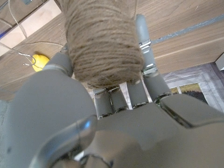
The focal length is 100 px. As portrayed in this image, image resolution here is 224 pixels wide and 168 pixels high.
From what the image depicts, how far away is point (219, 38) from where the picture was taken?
0.392m

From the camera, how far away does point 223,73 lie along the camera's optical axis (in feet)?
1.667

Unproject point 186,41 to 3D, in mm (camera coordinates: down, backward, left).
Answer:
(-132, -386, -250)

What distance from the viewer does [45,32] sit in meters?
0.278

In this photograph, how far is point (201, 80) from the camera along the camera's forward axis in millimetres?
523

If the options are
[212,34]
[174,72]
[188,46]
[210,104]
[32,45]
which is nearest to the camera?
[32,45]

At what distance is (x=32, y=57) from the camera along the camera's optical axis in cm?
34.6

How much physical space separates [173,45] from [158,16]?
0.476 feet

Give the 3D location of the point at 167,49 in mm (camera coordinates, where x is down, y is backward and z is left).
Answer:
(-117, -412, -203)

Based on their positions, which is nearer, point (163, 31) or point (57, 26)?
point (57, 26)

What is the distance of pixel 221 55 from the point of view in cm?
48.5

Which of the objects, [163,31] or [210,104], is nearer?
[163,31]

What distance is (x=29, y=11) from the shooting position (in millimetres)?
226

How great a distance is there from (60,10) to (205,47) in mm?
508

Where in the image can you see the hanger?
(26, 59)

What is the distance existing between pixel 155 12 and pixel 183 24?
0.106m

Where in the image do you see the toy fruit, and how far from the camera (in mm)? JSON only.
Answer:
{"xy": [40, 60], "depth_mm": 327}

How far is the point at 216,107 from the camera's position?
466mm

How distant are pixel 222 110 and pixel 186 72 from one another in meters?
0.190
